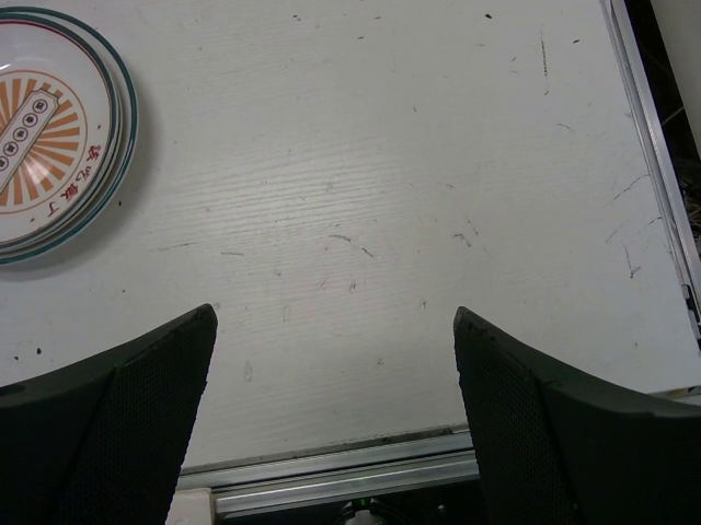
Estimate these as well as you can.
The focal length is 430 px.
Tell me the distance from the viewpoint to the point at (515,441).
0.094 meters.
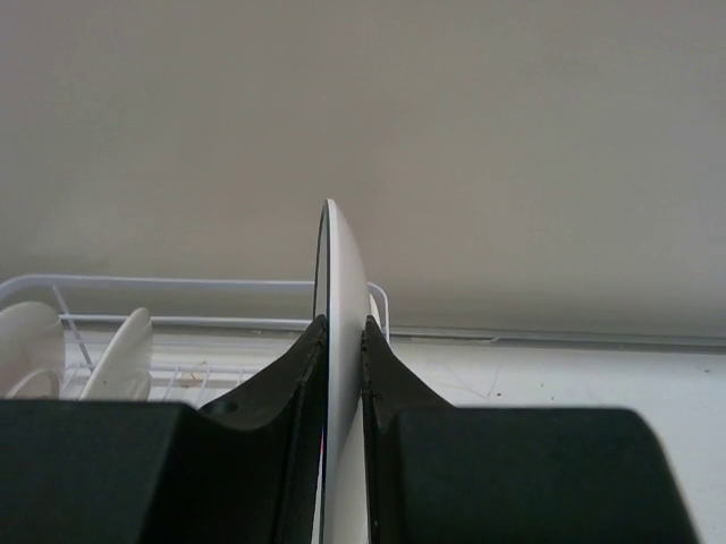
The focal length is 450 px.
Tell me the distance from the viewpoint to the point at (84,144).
0.367 meters.
